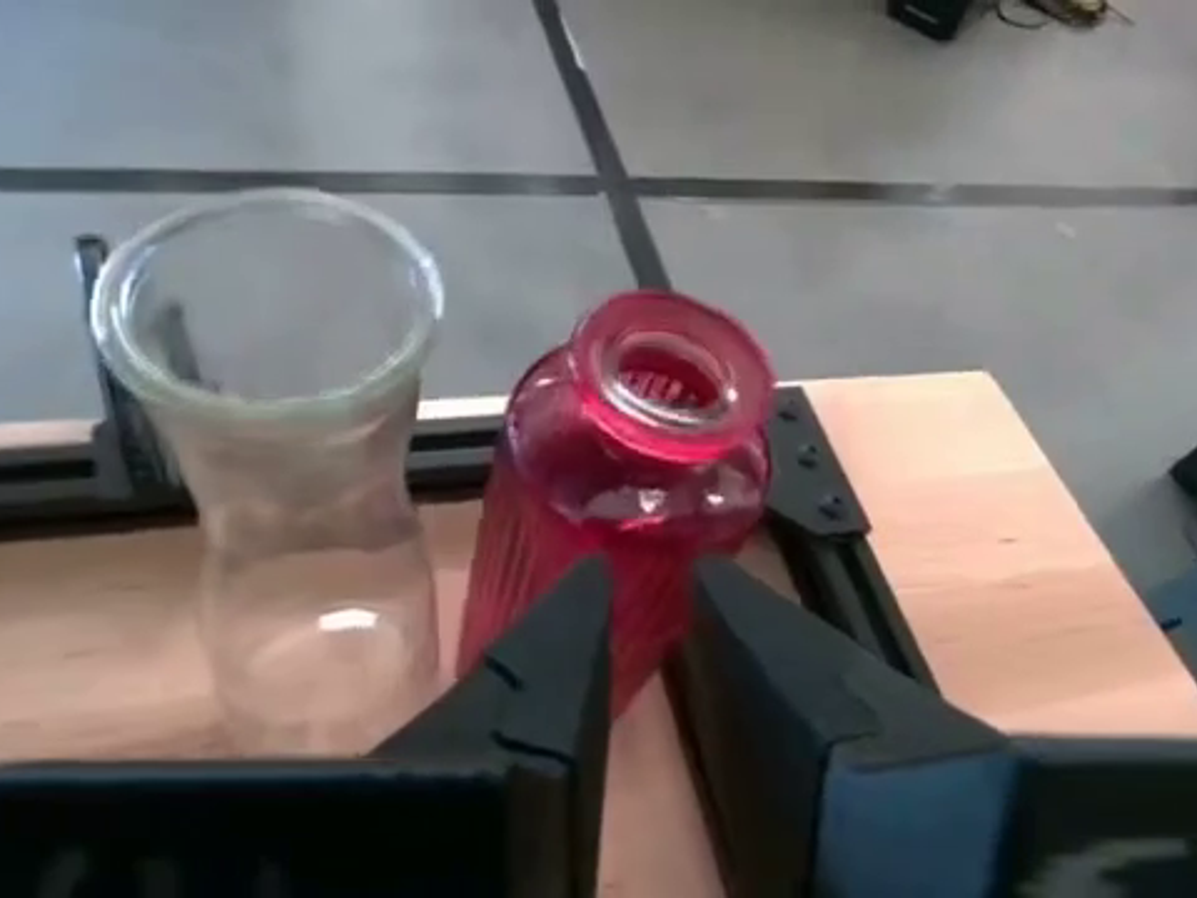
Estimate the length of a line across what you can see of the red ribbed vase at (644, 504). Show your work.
Physical size ≈ 4.8 cm
Edge pixels: (494, 464), (749, 533)
Size in pixels = sqrt((749 - 494)^2 + (533 - 464)^2) = 264 px
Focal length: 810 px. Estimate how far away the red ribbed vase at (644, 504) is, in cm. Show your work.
Distance = focal length * physical size / size in pixels = 810 * 4.8 / 264 = 14.7 cm
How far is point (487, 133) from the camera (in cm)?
188.1
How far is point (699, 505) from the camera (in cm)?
13.9
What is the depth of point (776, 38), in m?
2.44
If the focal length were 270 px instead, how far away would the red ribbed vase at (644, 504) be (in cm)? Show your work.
Distance = focal length * physical size / size in pixels = 270 * 4.8 / 264 = 4.9 cm
